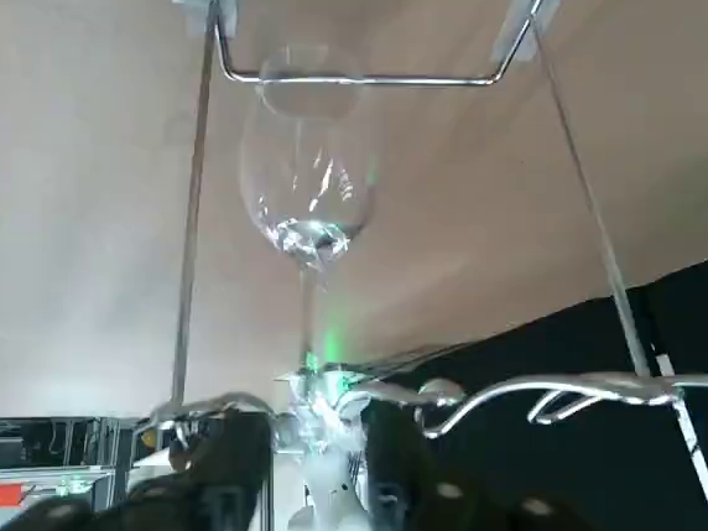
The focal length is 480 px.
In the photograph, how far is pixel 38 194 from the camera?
441 millimetres

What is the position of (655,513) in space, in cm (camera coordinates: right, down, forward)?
(66.4, 54.6, 103.6)

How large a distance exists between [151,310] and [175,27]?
506 mm

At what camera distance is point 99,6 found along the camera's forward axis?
0.930ft

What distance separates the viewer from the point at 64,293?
64.0cm

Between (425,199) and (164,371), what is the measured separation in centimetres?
79.4

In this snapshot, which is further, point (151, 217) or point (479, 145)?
point (151, 217)

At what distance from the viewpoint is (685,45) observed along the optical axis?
350 mm

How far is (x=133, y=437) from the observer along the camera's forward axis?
13.353ft

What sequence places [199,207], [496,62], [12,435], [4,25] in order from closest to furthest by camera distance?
[4,25]
[496,62]
[199,207]
[12,435]

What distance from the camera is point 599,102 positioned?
0.40 metres

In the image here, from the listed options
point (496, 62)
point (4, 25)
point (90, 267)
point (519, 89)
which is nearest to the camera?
point (4, 25)

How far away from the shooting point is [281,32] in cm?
30.9

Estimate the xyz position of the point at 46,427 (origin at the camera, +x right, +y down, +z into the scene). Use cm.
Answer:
(-259.9, 137.1, 396.2)

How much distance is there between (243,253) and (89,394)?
0.88 meters

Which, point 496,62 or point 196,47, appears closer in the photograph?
point 196,47

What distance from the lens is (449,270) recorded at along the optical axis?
0.68 m

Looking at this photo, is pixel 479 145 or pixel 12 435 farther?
pixel 12 435

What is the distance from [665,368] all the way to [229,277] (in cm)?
115.8

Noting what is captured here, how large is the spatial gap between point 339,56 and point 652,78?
0.25 m

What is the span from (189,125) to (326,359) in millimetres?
766

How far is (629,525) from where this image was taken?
1.04 m

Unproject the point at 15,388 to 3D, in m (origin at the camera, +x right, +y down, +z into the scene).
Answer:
(-0.776, 0.281, 1.076)
